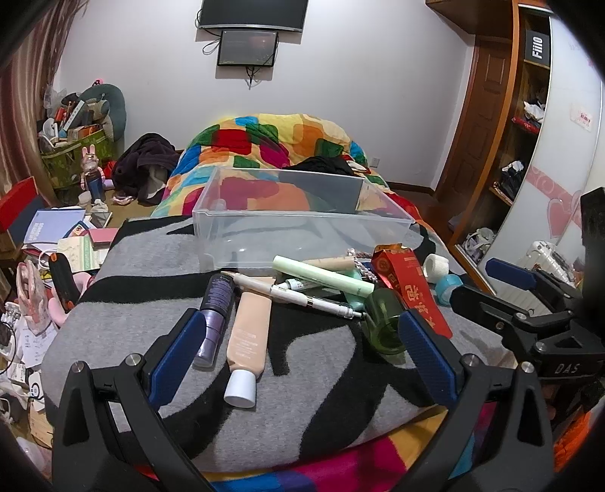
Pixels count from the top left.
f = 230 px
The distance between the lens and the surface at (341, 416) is 13.3 centimeters.
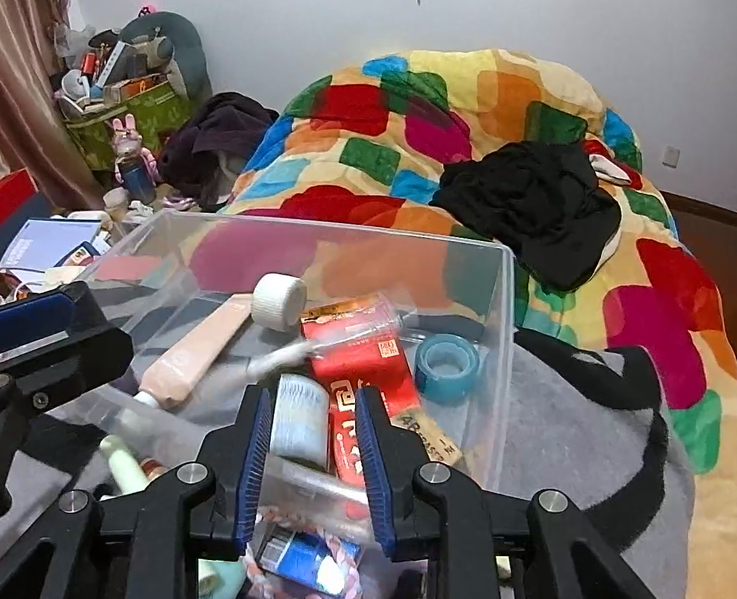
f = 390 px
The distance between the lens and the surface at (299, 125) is 72.9 centimeters.
